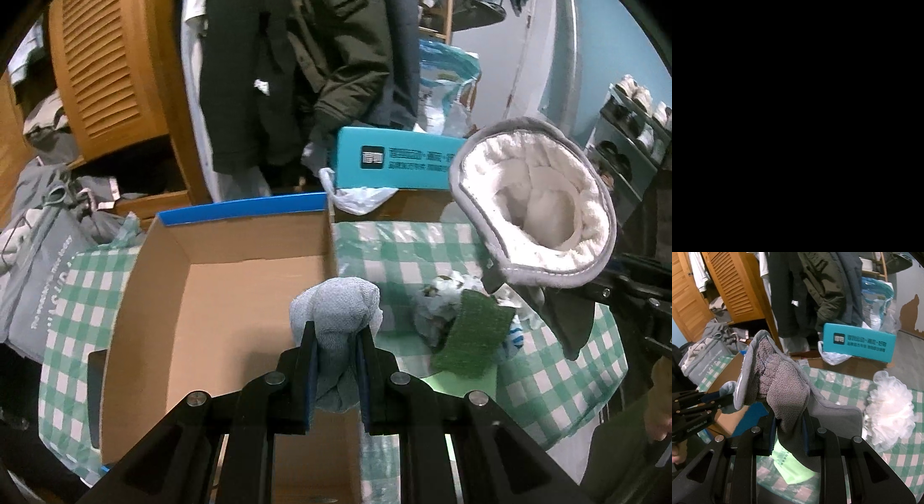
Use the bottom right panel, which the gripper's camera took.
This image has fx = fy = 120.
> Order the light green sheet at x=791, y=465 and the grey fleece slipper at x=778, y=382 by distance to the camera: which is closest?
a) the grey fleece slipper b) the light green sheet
a
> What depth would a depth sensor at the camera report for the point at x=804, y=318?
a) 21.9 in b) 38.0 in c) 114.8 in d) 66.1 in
a
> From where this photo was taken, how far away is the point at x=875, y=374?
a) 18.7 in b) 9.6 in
b
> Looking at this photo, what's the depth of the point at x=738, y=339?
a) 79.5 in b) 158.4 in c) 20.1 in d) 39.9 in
d
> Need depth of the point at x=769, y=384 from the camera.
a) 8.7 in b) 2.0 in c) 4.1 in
c
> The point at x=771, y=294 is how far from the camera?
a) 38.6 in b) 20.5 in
b
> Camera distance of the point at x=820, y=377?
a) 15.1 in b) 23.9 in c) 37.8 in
a
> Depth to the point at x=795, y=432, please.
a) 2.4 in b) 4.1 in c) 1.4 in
b
